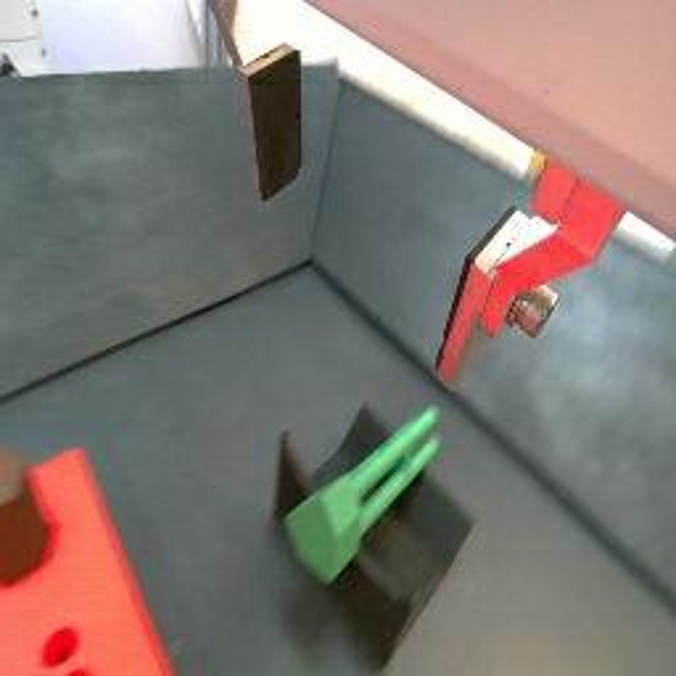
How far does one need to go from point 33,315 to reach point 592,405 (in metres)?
0.533

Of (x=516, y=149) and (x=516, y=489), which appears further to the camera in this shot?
(x=516, y=149)

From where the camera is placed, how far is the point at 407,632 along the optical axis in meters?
0.301

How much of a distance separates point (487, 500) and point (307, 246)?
33.0cm

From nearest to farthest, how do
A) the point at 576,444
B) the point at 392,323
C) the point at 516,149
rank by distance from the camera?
the point at 576,444 → the point at 392,323 → the point at 516,149

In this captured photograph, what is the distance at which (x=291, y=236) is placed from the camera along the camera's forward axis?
555 mm

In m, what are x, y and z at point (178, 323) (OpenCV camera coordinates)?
(-0.170, -0.015, 0.461)

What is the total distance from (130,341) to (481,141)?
1.663 ft

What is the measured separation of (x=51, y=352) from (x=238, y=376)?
0.172m

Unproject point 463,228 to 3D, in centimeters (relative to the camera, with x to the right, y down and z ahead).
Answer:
(16.1, -10.2, 49.7)

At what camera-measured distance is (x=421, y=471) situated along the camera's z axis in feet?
1.138

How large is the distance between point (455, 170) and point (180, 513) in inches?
16.84

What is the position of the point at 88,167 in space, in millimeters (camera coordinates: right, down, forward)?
(-241, -129, 408)

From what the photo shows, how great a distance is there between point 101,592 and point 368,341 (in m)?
0.337

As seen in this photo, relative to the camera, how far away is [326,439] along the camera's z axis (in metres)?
0.398

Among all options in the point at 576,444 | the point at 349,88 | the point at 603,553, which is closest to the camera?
the point at 603,553

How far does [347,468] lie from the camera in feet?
1.223

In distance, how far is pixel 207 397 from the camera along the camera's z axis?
0.404 metres

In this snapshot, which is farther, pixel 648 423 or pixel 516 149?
pixel 516 149

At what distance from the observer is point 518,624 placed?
0.318 metres

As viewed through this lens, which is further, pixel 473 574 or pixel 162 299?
pixel 162 299

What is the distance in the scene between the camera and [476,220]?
1.616ft

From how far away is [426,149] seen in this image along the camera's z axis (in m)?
0.542
